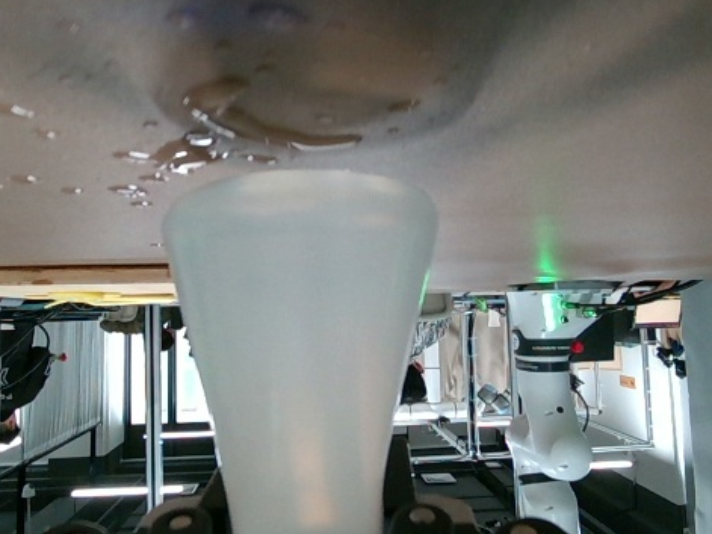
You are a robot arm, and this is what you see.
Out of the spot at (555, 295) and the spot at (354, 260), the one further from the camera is the spot at (555, 295).
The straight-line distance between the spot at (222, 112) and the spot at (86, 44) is 0.039 m.
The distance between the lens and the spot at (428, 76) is 0.115 m.
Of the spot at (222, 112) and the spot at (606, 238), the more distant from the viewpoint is the spot at (606, 238).
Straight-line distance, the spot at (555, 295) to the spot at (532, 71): 1.165 m.
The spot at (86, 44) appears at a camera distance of 0.097 m.
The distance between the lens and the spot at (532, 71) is 0.115 m.
